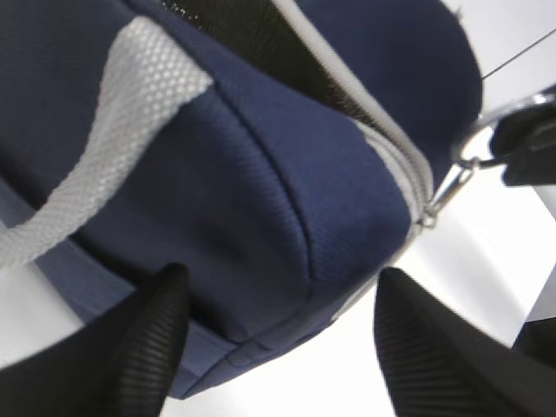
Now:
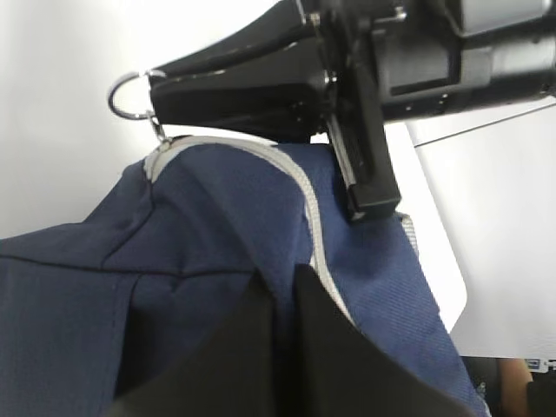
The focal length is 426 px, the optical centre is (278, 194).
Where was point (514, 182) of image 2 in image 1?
out of view
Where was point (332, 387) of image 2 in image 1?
on the gripper
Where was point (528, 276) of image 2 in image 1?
out of view
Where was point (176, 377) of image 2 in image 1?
on the gripper
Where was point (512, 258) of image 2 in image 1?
out of view
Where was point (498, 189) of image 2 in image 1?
out of view
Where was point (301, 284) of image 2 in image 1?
on the gripper
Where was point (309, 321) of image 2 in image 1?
on the gripper
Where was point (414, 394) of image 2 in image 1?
on the gripper
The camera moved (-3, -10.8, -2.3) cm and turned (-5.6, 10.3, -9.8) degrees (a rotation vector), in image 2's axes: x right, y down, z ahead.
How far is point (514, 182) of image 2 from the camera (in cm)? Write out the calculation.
Same point in image 1: out of view, so can't triangulate
Depth: about 59.5 cm
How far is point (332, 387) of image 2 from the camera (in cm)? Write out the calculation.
Same point in image 1: it moves with the camera, so can't triangulate
Depth: about 6.3 cm
